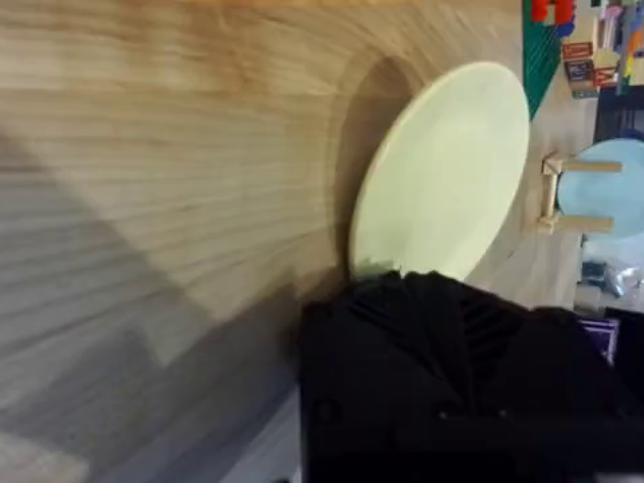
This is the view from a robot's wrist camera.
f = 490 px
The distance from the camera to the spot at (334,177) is 0.17 m.
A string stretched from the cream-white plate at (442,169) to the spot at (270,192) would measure 0.09 m.
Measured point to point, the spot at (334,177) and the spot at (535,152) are 0.40 m apart.
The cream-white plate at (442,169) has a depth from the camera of 0.20 m.
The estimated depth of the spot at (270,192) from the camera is 0.15 m.
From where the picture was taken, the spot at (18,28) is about 0.08 m away.
